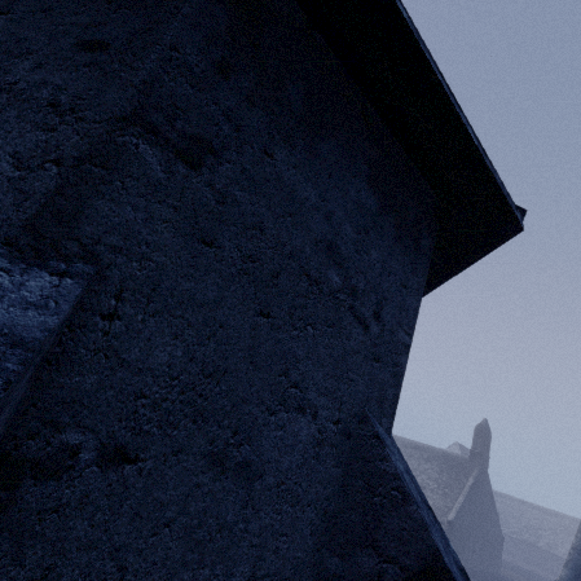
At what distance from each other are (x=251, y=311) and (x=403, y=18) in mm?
1962

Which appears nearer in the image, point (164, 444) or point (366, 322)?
point (164, 444)

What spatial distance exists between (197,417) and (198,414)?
14mm

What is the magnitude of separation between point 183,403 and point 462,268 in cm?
375

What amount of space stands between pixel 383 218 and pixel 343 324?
994 millimetres

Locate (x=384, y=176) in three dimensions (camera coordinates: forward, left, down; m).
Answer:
(3.41, -0.79, -0.97)

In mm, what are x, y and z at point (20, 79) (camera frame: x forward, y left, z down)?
(1904, 1316, -1030)

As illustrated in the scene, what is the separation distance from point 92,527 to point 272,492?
105cm

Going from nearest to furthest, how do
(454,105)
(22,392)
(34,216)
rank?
(22,392) < (34,216) < (454,105)

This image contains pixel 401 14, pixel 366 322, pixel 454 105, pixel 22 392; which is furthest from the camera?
pixel 366 322

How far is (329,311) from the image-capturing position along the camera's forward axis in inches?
115

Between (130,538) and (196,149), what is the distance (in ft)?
6.14

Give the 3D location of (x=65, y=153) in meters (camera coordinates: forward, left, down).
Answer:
(1.74, 0.98, -0.60)

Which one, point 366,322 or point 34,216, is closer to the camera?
point 34,216

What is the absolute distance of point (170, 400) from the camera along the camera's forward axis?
81.8 inches

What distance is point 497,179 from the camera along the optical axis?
3.36m

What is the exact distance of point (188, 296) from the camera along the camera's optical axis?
6.98 ft

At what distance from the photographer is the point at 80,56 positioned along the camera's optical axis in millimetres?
1945

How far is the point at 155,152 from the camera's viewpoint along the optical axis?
6.45 ft

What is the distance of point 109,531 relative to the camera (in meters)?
1.90

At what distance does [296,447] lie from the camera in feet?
8.92

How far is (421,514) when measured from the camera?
2836 mm

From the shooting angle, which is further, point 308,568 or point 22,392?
point 308,568
